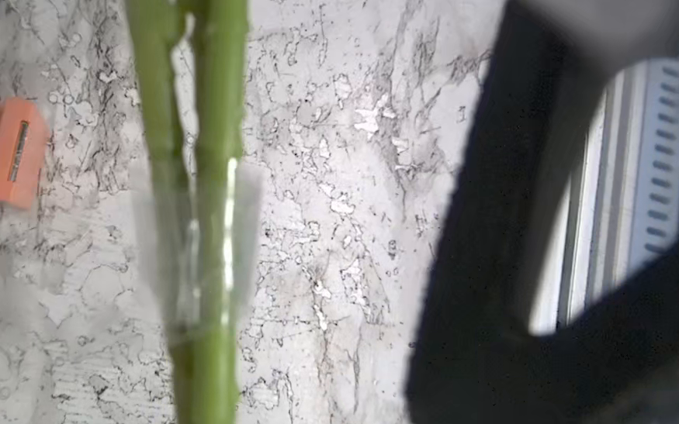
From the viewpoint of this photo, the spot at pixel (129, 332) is 26.4 cm away.
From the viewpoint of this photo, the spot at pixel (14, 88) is 24.2 cm away.
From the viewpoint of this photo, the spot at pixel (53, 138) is 25.0 cm away.
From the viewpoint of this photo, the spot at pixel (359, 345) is 32.4 cm away.
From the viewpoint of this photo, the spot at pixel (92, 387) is 25.5 cm away.
